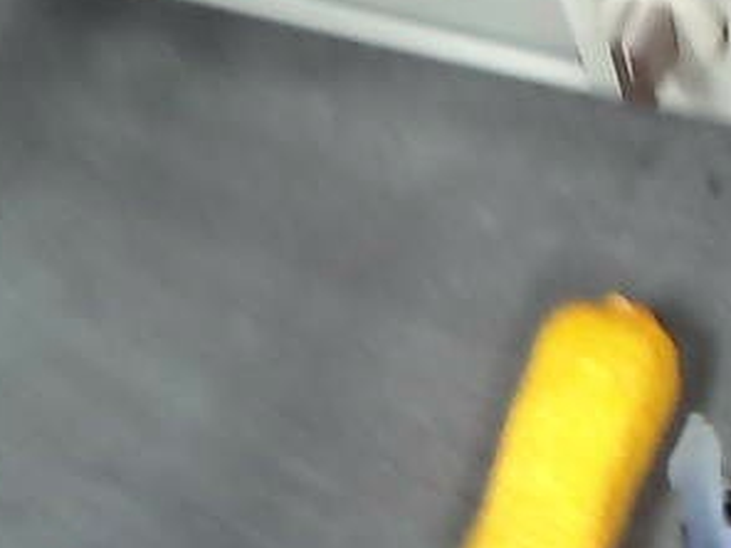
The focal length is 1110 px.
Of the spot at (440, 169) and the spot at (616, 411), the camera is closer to the spot at (616, 411).
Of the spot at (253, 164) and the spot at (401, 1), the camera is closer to the spot at (401, 1).
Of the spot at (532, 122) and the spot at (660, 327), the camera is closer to the spot at (660, 327).
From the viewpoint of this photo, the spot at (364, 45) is forty-four centimetres away.
